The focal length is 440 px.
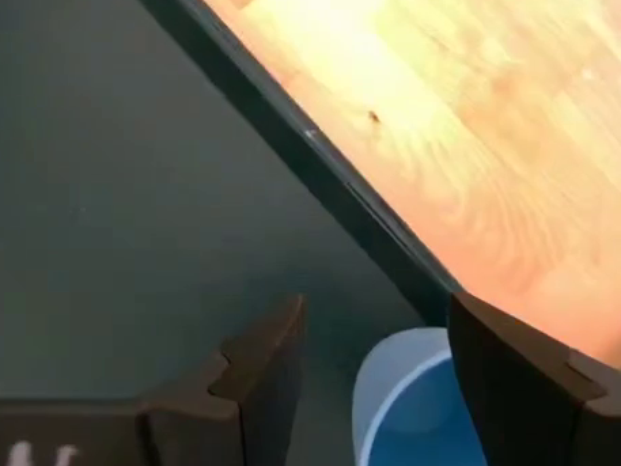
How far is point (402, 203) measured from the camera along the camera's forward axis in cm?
22.7

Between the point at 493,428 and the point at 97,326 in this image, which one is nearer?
the point at 493,428

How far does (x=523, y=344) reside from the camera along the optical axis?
7.4 cm

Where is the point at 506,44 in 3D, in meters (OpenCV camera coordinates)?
(0.107, -0.104, 0.234)

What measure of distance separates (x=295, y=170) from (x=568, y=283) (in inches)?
6.16

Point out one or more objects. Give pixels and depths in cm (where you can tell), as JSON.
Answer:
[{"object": "blue cup", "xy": [419, 402]}, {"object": "tray floor", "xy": [59, 192], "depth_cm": 22.1}]

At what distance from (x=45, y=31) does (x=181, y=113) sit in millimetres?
80

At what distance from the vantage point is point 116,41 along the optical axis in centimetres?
22.7

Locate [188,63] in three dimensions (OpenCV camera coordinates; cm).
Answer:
(-6.3, -8.7, 22.8)

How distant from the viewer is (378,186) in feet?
0.745

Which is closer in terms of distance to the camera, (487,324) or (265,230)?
(487,324)

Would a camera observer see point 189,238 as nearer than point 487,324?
No

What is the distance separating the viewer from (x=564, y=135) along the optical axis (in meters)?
0.232

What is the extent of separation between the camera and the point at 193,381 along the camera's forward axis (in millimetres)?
64

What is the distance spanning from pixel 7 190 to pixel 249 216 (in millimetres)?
118

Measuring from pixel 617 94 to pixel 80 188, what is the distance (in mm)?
290

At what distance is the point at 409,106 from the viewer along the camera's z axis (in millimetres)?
231

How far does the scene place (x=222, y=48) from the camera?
214mm
